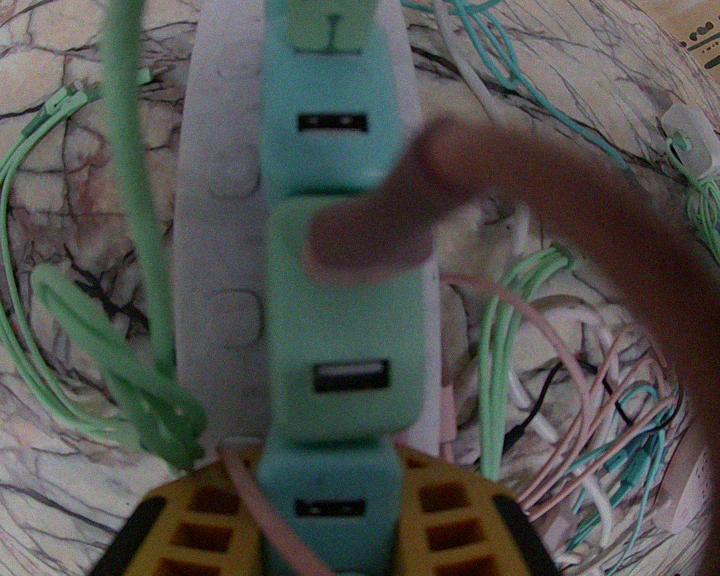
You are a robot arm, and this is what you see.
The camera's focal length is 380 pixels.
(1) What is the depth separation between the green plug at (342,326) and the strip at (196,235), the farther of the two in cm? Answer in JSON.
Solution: {"result_cm": 3.6}
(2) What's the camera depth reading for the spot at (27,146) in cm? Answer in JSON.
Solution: {"result_cm": 12.5}
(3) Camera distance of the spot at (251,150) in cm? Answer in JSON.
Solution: {"result_cm": 9.6}
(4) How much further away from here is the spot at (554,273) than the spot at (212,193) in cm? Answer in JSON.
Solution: {"result_cm": 5.1}
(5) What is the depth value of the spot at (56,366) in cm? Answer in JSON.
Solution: {"result_cm": 12.1}
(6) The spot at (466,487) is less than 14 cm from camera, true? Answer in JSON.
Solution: {"result": true}
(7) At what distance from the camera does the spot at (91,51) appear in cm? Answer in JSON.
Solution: {"result_cm": 13.3}
